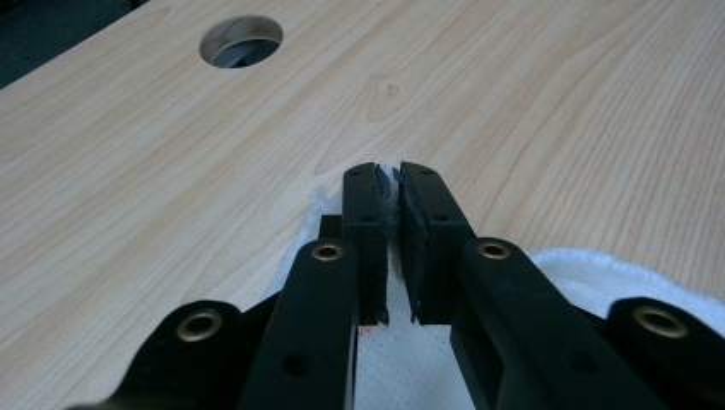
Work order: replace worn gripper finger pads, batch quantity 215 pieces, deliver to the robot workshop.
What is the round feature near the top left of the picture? A hole in the tabletop
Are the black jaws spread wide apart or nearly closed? Nearly closed
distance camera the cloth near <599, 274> Roughly 12.8 centimetres.
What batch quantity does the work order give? 215 pieces
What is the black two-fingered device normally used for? Gripping and picking up objects
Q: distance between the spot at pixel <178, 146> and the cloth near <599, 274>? About 18.7 centimetres, straight-line.
